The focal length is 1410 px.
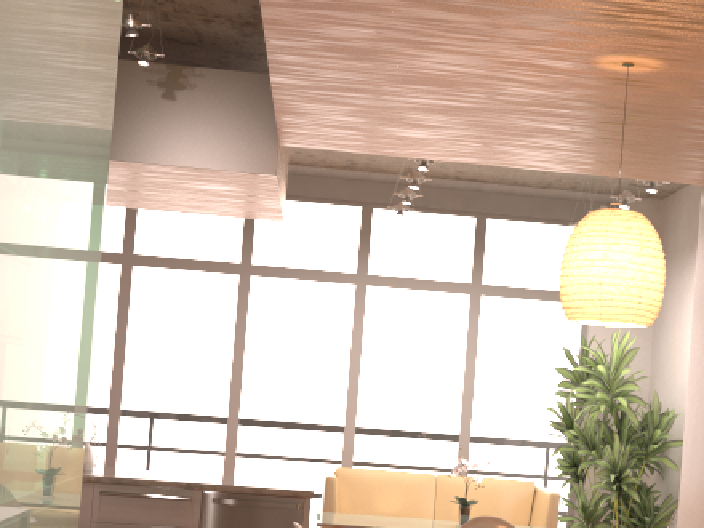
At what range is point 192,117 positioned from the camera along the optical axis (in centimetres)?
814

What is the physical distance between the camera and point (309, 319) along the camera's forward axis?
40.9ft

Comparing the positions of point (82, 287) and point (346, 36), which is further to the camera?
point (346, 36)

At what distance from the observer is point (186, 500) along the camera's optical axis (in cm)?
719

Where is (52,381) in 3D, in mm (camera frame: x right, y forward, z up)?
(-344, 1647, -136)

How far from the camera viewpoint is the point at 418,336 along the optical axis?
12477mm

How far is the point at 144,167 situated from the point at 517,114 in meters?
2.50

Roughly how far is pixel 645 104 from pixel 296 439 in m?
6.75

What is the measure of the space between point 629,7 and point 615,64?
0.80 m

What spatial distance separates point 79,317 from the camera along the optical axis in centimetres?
180

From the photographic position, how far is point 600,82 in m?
5.92

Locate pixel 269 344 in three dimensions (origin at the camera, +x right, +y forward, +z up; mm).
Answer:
(-718, 12436, -713)

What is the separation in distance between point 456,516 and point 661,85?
5893mm

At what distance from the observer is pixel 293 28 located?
5.52m

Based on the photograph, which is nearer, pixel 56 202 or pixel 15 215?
pixel 15 215

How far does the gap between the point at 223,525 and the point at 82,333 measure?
18.2ft

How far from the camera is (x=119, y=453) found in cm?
1231

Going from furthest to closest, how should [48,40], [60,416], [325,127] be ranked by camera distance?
[325,127] → [60,416] → [48,40]

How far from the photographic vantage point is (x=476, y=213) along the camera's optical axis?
1258 cm

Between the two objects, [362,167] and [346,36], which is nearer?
[346,36]

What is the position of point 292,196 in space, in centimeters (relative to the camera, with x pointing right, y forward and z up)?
(-52, 1255, 59)

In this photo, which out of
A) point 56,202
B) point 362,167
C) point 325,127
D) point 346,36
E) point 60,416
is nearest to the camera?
point 56,202

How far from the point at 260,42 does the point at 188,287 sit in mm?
4495
